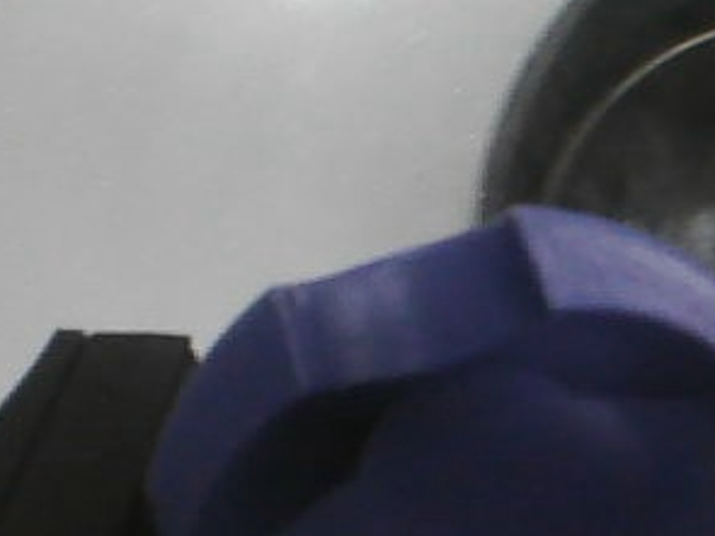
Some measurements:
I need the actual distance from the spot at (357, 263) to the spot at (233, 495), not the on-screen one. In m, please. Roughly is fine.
0.22 meters
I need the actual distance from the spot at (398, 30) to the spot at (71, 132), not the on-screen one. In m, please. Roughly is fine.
0.09 meters
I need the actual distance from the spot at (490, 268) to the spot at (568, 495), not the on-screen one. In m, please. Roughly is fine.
0.02 meters
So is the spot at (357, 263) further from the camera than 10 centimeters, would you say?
yes
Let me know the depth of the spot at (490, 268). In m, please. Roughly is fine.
0.09 meters
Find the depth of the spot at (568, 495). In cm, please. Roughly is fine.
9 centimeters
